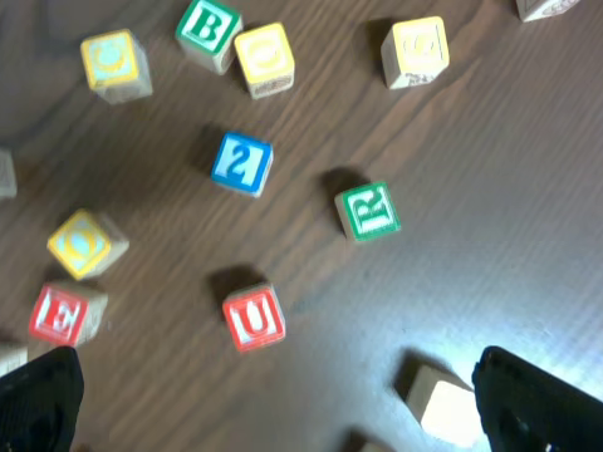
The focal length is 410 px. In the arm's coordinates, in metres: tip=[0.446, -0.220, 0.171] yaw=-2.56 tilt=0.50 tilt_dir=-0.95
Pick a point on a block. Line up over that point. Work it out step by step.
Block: pixel (263, 45)
Going straight down, the gripper lands at: (277, 296)
Gap right in the picture ≈ -0.009 m
Gap up in the picture ≈ 0.147 m
Picture right, in the arm's axes = (cos(yaw), sin(yaw)) = (cos(-2.56), sin(-2.56)) = (-0.836, -0.549)
Picture up, in the arm's axes = (-sin(yaw), cos(yaw)) = (0.549, -0.836)
Move = gap right × picture right + gap up × picture up = -0.009 × (-0.836, -0.549) + 0.147 × (0.549, -0.836) = (0.088, -0.118) m
New position = tip + move = (0.446, -0.220) + (0.088, -0.118) = (0.534, -0.338) m
Distance to move = √(0.088² + (-0.118)²) = 0.147 m
Lined up to begin with (within 0.02 m)? 0.147 ≥ 0.02, so no
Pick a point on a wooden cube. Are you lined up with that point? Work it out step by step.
Wooden cube: pixel (87, 244)
Going straight down, the gripper lands at: (277, 296)
Gap right in the picture ≈ -0.112 m
Gap up in the picture ≈ 0.030 m
Picture right, in the arm's axes = (cos(yaw), sin(yaw)) = (cos(-2.56), sin(-2.56)) = (-0.836, -0.549)
Picture up, in the arm's axes = (-sin(yaw), cos(yaw)) = (0.549, -0.836)
Move = gap right × picture right + gap up × picture up = -0.112 × (-0.836, -0.549) + 0.030 × (0.549, -0.836) = (0.110, 0.036) m
New position = tip + move = (0.446, -0.220) + (0.110, 0.036) = (0.556, -0.184) m
Distance to move = √(0.110² + 0.036²) = 0.116 m
Lined up (within 0.02 m)? 0.116 ≥ 0.02, so no
